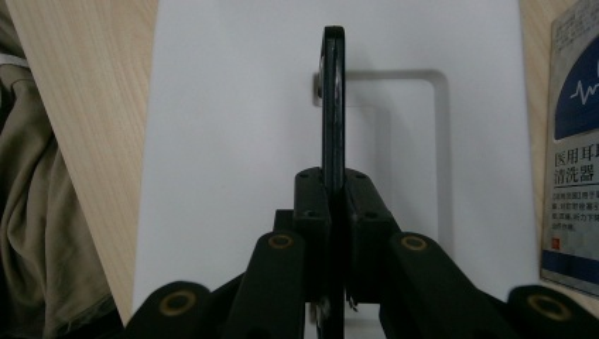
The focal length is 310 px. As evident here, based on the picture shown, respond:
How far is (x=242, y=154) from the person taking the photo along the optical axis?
0.146m

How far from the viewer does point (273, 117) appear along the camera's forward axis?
14.5 cm

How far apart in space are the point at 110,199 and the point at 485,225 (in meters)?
0.195

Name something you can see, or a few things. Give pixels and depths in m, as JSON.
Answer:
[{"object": "upright black handle", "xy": [334, 99], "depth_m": 0.092}, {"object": "white lid", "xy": [226, 141], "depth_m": 0.146}, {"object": "printed box", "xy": [572, 175], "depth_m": 0.136}]

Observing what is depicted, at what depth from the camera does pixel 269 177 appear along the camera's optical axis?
0.142 metres

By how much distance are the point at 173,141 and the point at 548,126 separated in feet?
0.614

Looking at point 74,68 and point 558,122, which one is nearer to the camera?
point 558,122

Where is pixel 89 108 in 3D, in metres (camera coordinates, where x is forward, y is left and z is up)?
(0.183, 0.126, 0.037)

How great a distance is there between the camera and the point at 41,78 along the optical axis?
188mm

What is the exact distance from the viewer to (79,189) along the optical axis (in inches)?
7.01

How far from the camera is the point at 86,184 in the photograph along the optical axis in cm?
17.8

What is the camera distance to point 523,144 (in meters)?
0.134

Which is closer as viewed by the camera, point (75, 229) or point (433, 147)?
point (433, 147)

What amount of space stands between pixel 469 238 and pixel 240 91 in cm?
12.4

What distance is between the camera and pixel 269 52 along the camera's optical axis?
0.145 m

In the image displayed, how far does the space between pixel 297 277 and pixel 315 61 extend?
0.110 metres

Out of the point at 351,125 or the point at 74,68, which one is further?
the point at 74,68

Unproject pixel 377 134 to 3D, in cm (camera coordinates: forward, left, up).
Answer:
(14.1, -3.6, 1.6)
